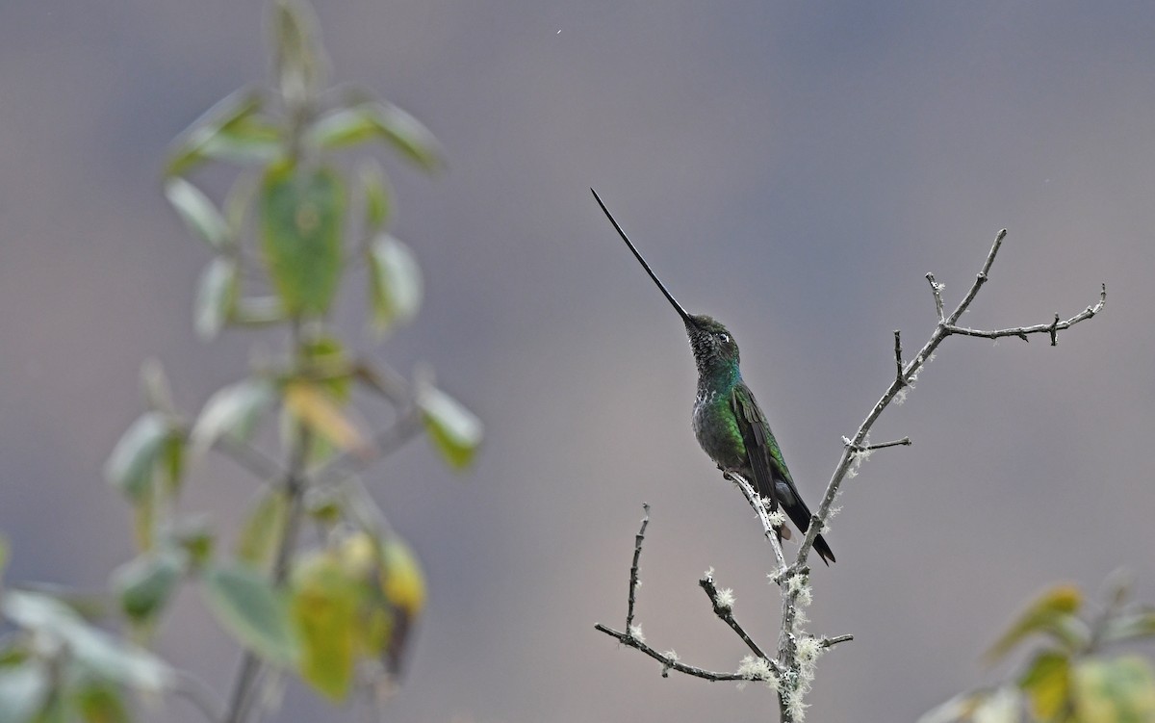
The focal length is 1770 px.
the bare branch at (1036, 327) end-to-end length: 8.3 cm
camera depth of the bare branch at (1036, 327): 90.9 cm
